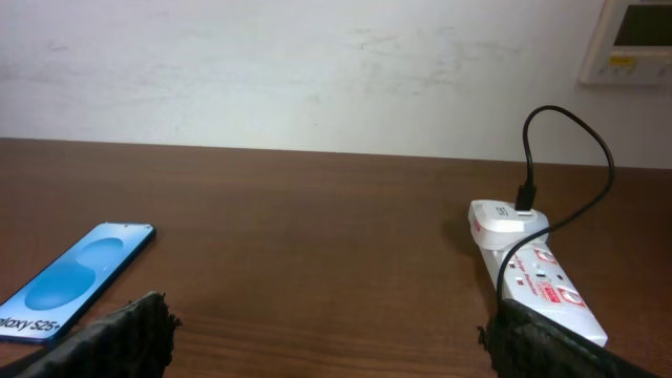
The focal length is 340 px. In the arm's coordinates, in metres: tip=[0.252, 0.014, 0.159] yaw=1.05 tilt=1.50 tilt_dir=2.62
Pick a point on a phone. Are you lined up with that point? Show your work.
Phone: pixel (43, 310)
Where the gripper would land if lowered vertically: below the image
Error right in the image ≈ -0.254 m
Error up in the image ≈ 0.140 m
Image right, in the arm's axes = (cos(yaw), sin(yaw)) = (cos(1.05), sin(1.05)) = (0.498, 0.867)
Image up, in the arm's axes = (-sin(yaw), cos(yaw)) = (-0.867, 0.498)
Move = error right * image right + error up * image up = -0.254 * (0.498, 0.867) + 0.140 * (-0.867, 0.498) = (-0.248, -0.150) m
New position = tip + move = (0.252, 0.014) + (-0.248, -0.150) = (0.004, -0.136) m
Length of the move = sqrt((-0.248)^2 + (-0.150)^2) = 0.290 m
Lined up (within 0.02 m)? 0.290 >= 0.02, so no
